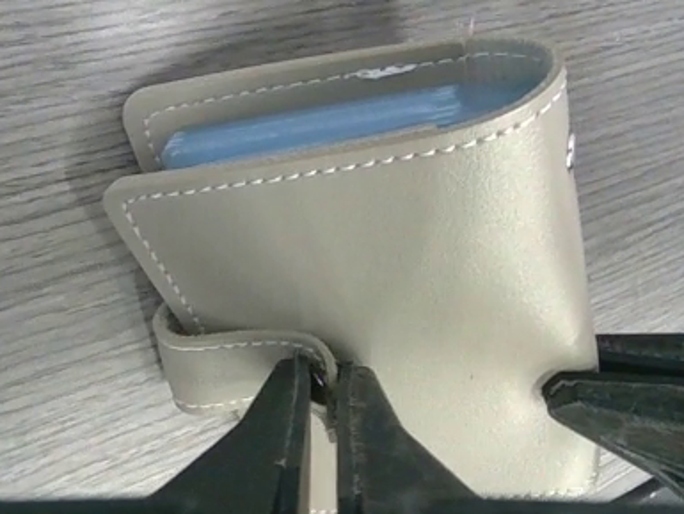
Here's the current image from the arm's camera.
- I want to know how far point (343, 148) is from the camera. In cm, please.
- Around 11.6 cm.
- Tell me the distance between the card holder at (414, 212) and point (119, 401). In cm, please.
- It's about 7.8 cm.
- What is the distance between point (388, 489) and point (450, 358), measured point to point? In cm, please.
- Estimated: 6.0 cm.
